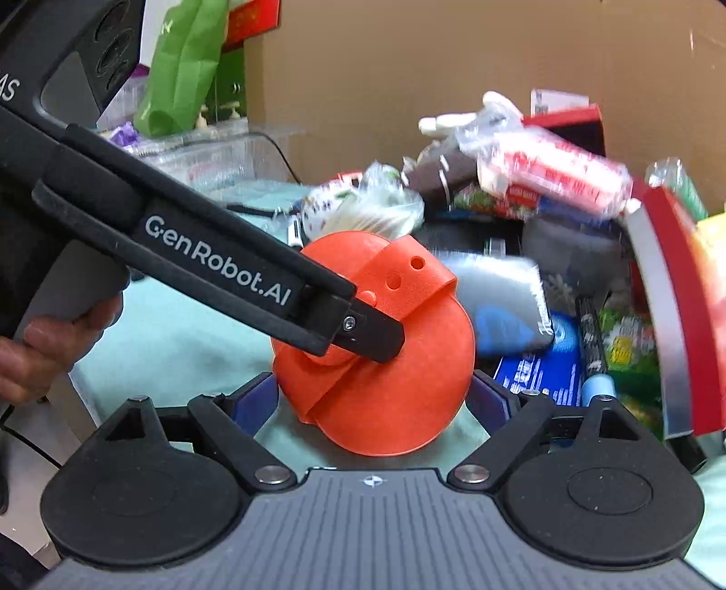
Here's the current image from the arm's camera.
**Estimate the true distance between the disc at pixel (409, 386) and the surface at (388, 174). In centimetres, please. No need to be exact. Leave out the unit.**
23

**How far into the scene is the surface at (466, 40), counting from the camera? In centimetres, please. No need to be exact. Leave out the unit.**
36

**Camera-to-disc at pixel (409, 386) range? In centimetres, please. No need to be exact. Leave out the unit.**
13

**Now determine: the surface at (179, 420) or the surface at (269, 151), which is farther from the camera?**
surface at (269, 151)

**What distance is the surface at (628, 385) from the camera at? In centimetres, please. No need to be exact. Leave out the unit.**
16

